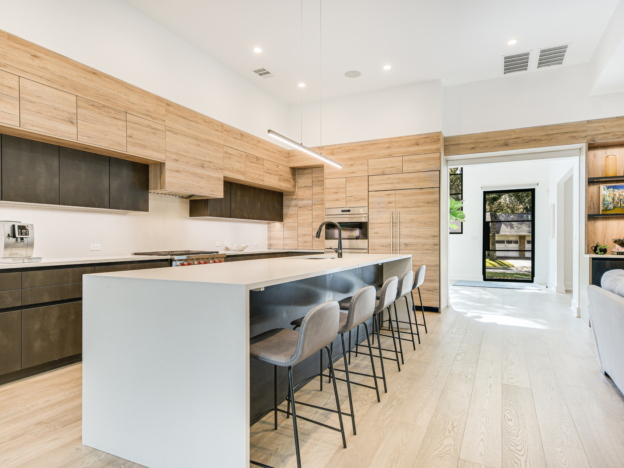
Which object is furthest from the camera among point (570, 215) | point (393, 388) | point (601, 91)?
point (570, 215)

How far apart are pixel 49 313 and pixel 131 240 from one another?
1322 millimetres

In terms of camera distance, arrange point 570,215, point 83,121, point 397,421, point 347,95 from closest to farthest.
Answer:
point 397,421
point 83,121
point 347,95
point 570,215

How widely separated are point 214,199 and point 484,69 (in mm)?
4174

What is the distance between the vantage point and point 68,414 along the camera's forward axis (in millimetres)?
2201

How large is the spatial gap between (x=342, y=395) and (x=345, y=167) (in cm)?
407

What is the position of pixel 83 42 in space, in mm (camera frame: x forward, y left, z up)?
(3230, 2059, 1727)

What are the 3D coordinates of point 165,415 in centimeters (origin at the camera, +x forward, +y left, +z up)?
(165, 67, -84)

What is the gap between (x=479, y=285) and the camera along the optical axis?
8.10 m

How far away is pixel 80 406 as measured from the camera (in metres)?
2.32

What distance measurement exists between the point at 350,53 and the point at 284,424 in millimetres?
4296

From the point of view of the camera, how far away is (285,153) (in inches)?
246

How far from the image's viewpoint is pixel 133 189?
3.96m

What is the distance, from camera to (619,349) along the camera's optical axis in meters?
2.19

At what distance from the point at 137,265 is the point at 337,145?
371cm

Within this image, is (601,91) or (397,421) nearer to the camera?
(397,421)

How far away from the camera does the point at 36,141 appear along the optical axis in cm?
311

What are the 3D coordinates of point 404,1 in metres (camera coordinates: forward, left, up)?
(3.55, -0.92, 2.30)

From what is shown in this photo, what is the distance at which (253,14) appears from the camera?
375 cm

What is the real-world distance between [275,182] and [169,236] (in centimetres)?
201

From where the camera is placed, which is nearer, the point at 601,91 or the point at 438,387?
the point at 438,387

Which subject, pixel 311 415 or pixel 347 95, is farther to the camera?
pixel 347 95

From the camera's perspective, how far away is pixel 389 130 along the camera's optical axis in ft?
18.3
